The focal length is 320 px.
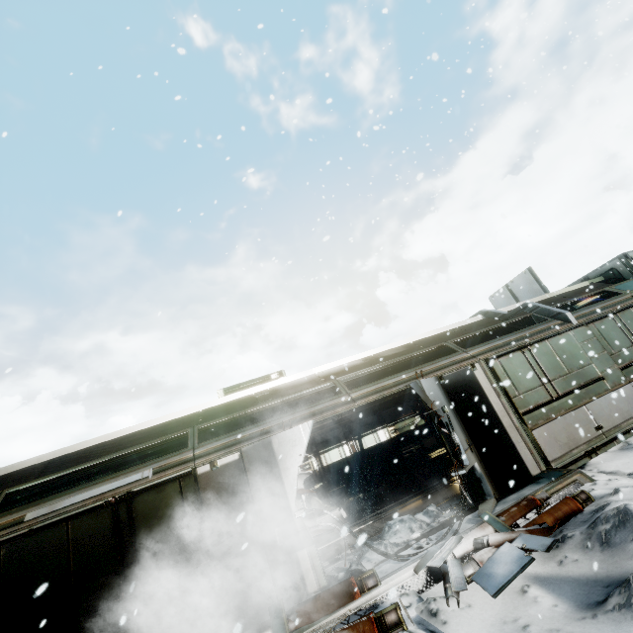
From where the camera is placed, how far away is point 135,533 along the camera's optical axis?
5340 millimetres

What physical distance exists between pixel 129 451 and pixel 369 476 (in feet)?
33.5

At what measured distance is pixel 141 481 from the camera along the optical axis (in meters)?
5.98

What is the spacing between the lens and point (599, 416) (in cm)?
779

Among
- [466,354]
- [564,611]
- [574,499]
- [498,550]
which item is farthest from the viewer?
[466,354]

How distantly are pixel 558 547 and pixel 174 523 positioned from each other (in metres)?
6.05

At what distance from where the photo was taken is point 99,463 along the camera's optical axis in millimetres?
7109

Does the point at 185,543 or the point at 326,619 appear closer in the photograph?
the point at 326,619

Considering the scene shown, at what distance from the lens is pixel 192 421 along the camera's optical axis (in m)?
8.51

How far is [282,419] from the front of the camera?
23.2 ft

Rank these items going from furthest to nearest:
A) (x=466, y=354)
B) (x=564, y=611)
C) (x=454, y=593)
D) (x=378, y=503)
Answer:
(x=378, y=503), (x=466, y=354), (x=454, y=593), (x=564, y=611)

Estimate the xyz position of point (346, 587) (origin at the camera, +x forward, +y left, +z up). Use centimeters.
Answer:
(497, -47, -426)

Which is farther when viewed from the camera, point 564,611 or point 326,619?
point 326,619

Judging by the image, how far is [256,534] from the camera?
18.9 ft

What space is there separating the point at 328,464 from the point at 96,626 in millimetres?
10261

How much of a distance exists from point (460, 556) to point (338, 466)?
949 centimetres

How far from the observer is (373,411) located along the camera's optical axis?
14469mm

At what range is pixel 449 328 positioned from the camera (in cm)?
1194

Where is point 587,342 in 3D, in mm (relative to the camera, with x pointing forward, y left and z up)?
(8742, -7499, -724)

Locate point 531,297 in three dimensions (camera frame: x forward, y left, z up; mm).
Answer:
(18047, -12266, 1100)

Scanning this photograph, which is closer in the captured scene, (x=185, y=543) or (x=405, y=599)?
(x=405, y=599)

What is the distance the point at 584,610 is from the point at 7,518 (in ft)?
28.5

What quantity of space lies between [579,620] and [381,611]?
2220 mm
